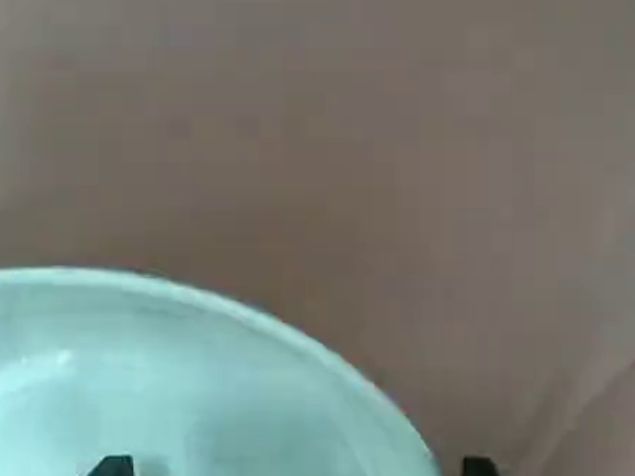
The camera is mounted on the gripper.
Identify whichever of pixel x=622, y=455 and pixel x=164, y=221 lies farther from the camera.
pixel x=622, y=455
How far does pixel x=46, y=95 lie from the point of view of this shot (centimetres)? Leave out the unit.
13.3
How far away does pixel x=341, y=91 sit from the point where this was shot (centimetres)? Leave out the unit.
13.5
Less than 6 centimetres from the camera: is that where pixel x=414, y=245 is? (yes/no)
no
